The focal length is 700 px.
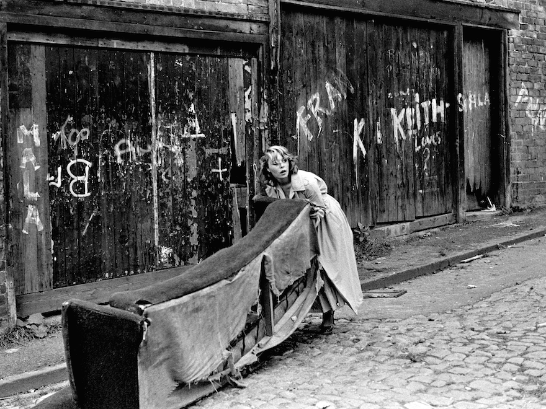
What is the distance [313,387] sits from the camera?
4.77m

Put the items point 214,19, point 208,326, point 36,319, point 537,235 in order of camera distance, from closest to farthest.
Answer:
point 208,326
point 36,319
point 214,19
point 537,235

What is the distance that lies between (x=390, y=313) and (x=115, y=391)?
3338 mm

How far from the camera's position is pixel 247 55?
27.5ft

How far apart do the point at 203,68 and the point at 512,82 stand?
19.6 ft

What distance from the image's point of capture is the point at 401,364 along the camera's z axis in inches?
201

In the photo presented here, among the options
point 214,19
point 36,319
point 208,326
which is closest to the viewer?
point 208,326

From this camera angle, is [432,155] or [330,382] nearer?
[330,382]

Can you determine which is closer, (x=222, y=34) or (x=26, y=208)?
(x=26, y=208)

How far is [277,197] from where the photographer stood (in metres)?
6.05

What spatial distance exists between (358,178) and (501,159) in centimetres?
317

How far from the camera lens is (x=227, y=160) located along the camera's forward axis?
824 cm

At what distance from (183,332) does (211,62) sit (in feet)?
14.6

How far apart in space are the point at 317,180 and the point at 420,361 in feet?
5.90

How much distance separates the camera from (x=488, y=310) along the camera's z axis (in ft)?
21.2

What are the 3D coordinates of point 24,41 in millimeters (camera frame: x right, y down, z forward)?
(-2378, -1564, 6671)

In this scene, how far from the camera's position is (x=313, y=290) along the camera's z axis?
230 inches

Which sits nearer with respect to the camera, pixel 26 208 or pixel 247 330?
pixel 247 330

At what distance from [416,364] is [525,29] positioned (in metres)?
8.42

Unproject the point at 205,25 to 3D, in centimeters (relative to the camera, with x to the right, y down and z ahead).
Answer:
(-76, -202, 786)

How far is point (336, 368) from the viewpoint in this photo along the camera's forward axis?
5.14 meters

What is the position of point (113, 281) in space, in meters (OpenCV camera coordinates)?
(-1.66, 0.81, 7.29)

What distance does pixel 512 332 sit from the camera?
5686mm
